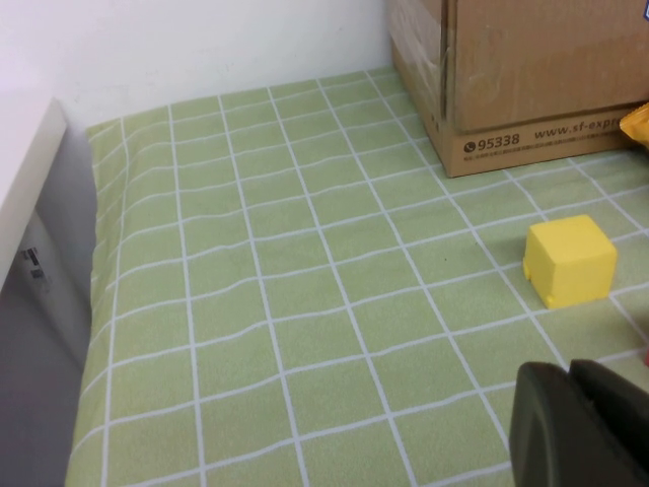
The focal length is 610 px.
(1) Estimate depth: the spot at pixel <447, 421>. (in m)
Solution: 0.317 m, roughly.
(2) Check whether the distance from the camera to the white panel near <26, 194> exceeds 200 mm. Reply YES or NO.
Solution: YES
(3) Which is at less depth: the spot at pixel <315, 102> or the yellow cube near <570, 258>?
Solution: The closer one is the yellow cube near <570, 258>.
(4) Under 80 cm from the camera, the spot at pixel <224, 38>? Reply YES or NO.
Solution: YES
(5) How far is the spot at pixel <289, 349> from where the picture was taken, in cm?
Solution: That's 36.5 cm.
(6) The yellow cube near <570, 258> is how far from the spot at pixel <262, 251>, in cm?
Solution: Around 20.4 cm, point to point.
